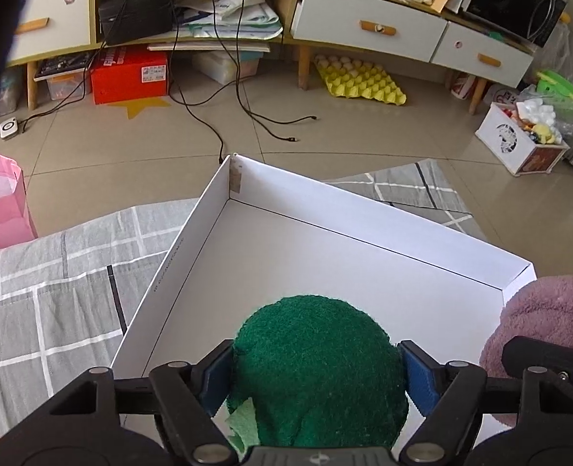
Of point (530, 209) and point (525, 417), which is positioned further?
point (530, 209)

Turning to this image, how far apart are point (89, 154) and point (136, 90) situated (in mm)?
272

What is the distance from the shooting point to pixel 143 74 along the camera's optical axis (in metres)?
0.846

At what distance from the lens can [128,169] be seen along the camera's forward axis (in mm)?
700

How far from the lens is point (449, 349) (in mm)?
214

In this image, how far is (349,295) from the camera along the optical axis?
22.7 cm

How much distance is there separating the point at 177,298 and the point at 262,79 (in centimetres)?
97.2

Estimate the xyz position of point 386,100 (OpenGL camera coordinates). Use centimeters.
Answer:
(32.1, 44.1, -109.8)

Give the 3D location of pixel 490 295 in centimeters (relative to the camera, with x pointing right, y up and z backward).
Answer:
(16.2, -4.8, -25.1)

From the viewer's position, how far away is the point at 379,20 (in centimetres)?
83.6

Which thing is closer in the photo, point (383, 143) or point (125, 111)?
point (125, 111)

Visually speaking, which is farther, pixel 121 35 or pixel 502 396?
pixel 121 35

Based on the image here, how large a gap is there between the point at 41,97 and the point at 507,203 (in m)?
1.397

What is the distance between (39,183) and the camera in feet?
2.079

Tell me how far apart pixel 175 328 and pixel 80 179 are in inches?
24.45

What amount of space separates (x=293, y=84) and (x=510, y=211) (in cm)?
74.7

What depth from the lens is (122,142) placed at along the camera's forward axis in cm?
75.0

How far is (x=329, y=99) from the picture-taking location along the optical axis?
102.8cm

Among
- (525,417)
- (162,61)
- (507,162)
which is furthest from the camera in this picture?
(507,162)

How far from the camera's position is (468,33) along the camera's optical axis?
2.916 feet

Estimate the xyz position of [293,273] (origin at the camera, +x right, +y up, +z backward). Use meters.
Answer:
(0.004, -0.026, -0.231)

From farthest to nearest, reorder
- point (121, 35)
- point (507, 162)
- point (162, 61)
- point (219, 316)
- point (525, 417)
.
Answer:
point (507, 162), point (162, 61), point (121, 35), point (219, 316), point (525, 417)

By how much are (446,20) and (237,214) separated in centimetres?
100.0
